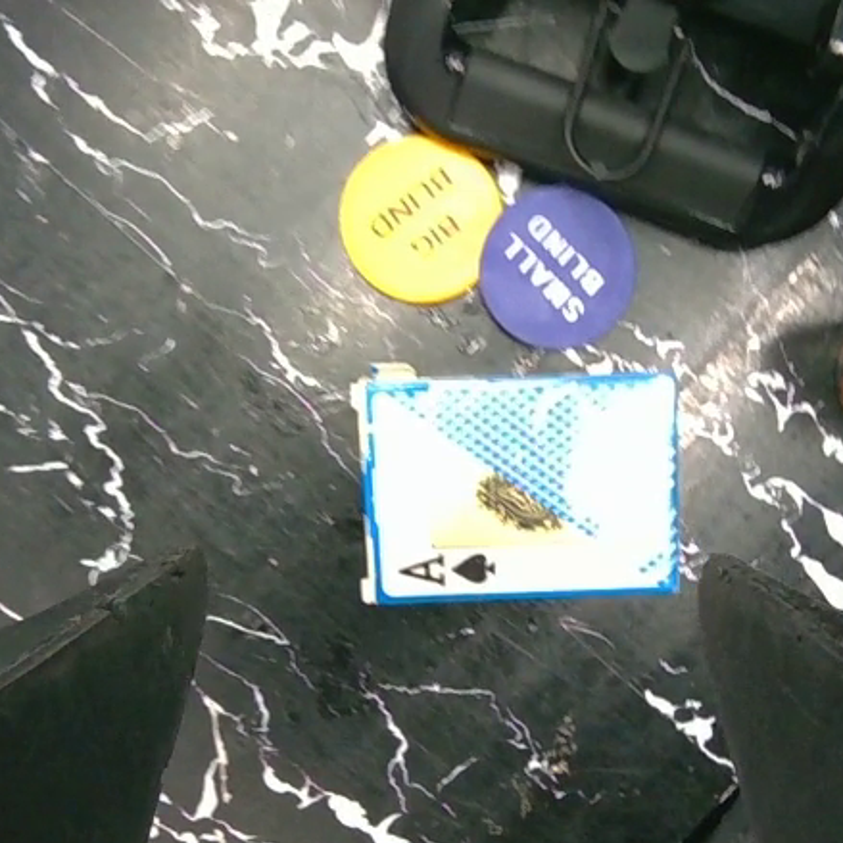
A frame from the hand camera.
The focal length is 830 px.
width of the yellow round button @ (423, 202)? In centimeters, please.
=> 4.5 cm, roughly.
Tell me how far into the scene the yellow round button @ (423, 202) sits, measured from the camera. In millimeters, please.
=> The yellow round button @ (423, 202) sits about 248 mm away.
